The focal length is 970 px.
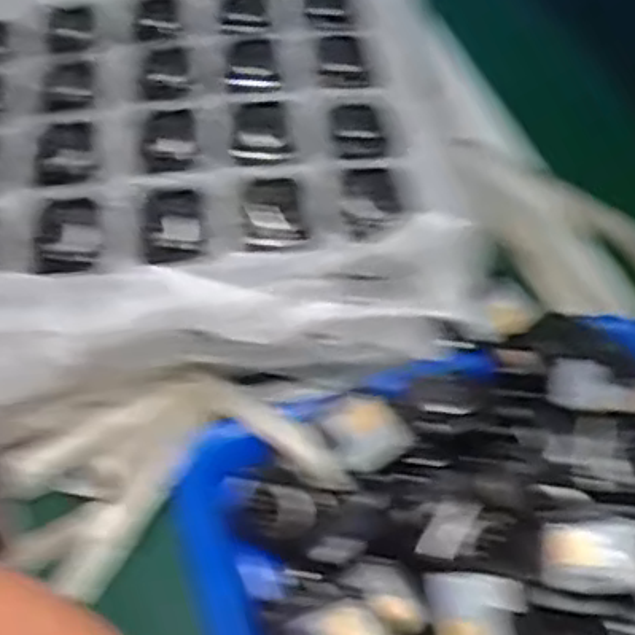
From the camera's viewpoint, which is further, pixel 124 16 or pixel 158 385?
pixel 124 16

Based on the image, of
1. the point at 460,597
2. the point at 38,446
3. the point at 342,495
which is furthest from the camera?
the point at 38,446

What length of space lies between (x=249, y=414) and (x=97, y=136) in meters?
0.166

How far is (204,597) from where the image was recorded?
449 mm

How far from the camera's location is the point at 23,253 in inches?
18.69

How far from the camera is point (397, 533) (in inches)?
15.72

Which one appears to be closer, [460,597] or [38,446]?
[460,597]

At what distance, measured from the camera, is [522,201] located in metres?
0.566

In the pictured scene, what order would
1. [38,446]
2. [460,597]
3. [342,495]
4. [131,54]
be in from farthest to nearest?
[131,54] > [38,446] > [342,495] > [460,597]

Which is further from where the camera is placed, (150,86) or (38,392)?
(150,86)

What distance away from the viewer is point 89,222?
0.487 meters

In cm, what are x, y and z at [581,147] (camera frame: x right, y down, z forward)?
(30.1, -19.4, 110.9)

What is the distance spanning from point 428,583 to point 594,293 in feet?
0.854

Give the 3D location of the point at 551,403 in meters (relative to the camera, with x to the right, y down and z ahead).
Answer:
(0.106, 0.039, 0.432)

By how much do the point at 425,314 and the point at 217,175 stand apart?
0.127 meters

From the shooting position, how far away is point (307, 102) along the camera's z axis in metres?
0.531

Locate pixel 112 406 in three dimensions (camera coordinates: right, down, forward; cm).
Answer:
(-10.5, 4.6, 51.1)

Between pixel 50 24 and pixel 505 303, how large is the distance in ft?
1.095

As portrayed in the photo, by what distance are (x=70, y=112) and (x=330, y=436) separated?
223mm

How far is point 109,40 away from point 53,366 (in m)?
0.224

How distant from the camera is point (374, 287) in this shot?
0.468 metres

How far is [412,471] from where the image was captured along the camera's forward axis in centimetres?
43.3

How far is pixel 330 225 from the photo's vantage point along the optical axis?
48.1cm
